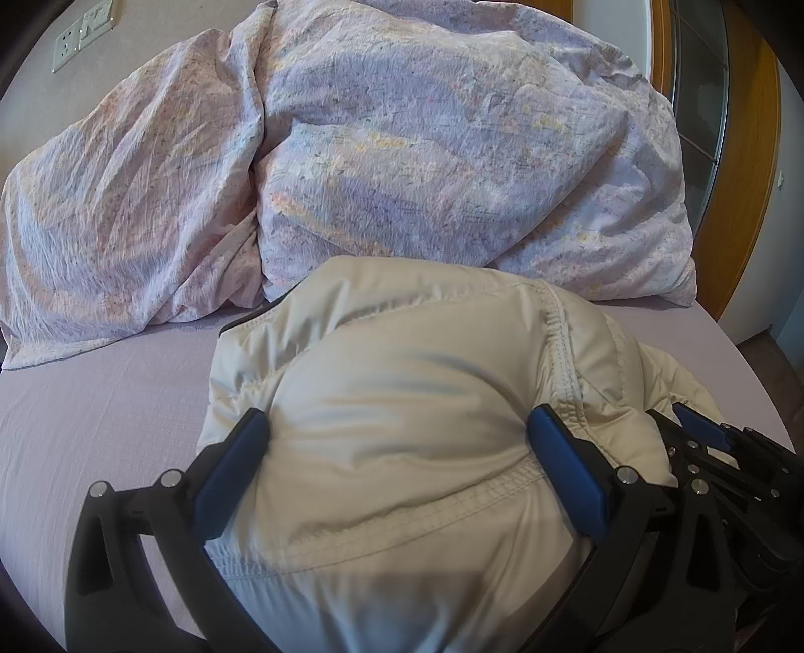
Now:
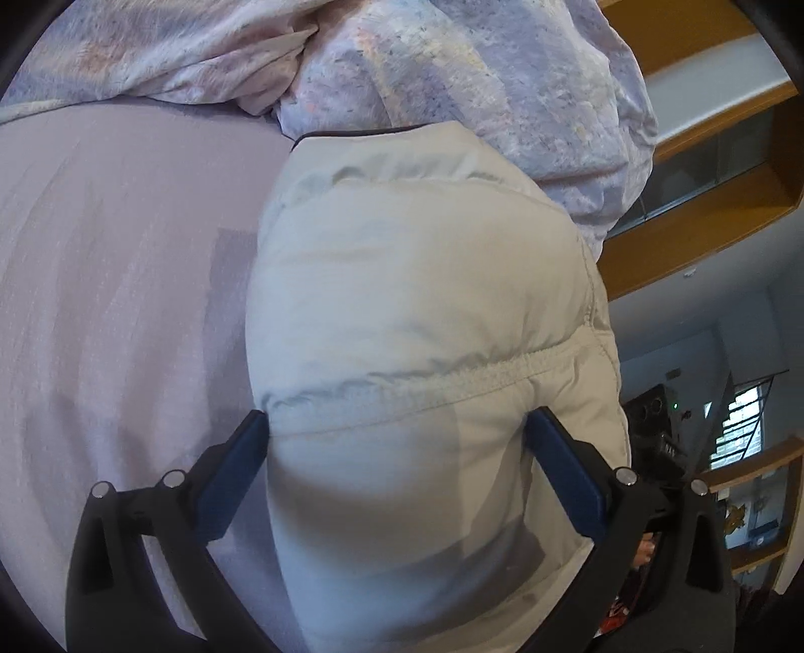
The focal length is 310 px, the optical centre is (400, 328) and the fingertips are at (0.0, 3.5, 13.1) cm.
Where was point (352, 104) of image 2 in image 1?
[308, 261]
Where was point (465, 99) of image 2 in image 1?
[402, 186]
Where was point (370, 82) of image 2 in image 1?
[309, 233]
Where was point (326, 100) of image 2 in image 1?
[287, 270]
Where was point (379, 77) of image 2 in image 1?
[310, 224]
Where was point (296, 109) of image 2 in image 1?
[274, 289]
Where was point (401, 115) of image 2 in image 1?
[359, 243]
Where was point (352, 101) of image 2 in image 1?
[306, 259]
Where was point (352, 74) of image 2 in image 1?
[290, 236]
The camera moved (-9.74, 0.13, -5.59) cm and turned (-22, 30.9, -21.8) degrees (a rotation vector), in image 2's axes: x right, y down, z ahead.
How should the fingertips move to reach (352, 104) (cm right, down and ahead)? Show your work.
Match in image 1: (308, 261)
Lens distortion: large, but it mostly cancels out here
With the camera's turn undone = (308, 261) rotated by (22, -30.9, 21.8) degrees = (97, -54)
Parallax in x = 97 - 352 = -255 px
Pixels from centre = 97 - 400 = -303 px
Depth = (focal length * move right - pixels from centre * move ahead) / parallax = (310 * (-9.74) - (-303) * (-5.59)) / (-255) = (-3019.4 - 1693.77) / (-255) = -4713.17 / (-255) = 18.5 cm
Right of the camera: about -3.6 cm
Down from the camera: about -16.7 cm
Offset = (right, down, depth) - fingertips = (-3.6, -16.7, 18.5) - (0.0, 3.5, 13.1) = (-3.6, -20.2, 5.4) cm
Would closing now pinch that exact spot? no
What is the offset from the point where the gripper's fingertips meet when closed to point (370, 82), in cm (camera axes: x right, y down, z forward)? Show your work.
Match in image 1: (309, 233)
Lens distortion: large, but it mostly cancels out here
With the camera's turn undone = (309, 233) rotated by (22, -30.9, 21.8) degrees = (110, -112)
Parallax in x = 110 - 370 = -260 px
Pixels from centre = 110 - 400 = -290 px
Depth = (focal length * move right - pixels from centre * move ahead) / parallax = (310 * (-9.74) - (-290) * (-5.59)) / (-260) = (-3019.4 - 1621.1) / (-260) = -4640.5 / (-260) = 17.8 cm
Right of the camera: about -2.3 cm
Down from the camera: about -18.5 cm
Offset = (right, down, depth) - fingertips = (-2.3, -18.5, 17.8) - (0.0, 3.5, 13.1) = (-2.3, -22.0, 4.7) cm
Would closing now pinch that exact spot? no
